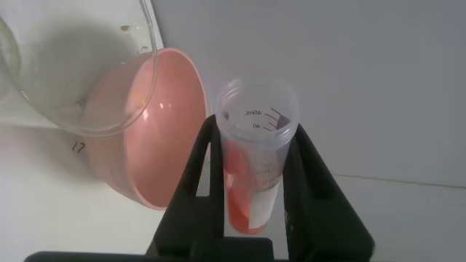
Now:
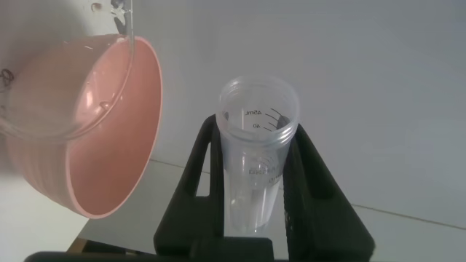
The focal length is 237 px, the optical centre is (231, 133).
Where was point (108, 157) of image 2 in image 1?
[167, 158]
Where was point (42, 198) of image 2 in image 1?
[122, 198]
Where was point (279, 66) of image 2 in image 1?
[315, 43]
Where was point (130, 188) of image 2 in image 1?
hidden
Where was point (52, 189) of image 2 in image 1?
[120, 183]
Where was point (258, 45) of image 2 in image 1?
[287, 27]
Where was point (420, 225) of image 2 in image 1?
out of view
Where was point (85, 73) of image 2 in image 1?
[128, 83]
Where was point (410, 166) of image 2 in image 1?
out of view
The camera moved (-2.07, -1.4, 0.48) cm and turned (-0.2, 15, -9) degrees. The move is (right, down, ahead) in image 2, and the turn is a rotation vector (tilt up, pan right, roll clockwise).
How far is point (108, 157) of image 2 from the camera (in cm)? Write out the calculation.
In image 1: (167, 158)
Lens distortion: small
With the camera's turn undone = (167, 158) rotated by (0.2, -15, 9) degrees = (90, 143)
Disparity in x = 90 − 108 = -18 px
Pixels from centre = 90 − 231 = -141 px
Depth = (focal length × move right − pixels from centre × move ahead) ÷ disparity = (237 × (-2.07) − (-141) × 0.48) ÷ (-18) = (-490.59 − (-67.68)) ÷ (-18) = -422.91 ÷ (-18) = 23.5 cm
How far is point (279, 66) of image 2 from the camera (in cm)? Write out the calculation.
In image 1: (315, 43)
Lens distortion: small
With the camera's turn undone = (315, 43) rotated by (0.2, -15, 9) degrees = (262, 56)
Disparity in x = 262 − 279 = -17 px
Pixels from centre = 262 − 231 = 31 px
Depth = (focal length × move right − pixels from centre × move ahead) ÷ disparity = (237 × (-2.07) − 31 × 0.48) ÷ (-17) = (-490.59 − 14.88) ÷ (-17) = -505.47 ÷ (-17) = 29.7 cm
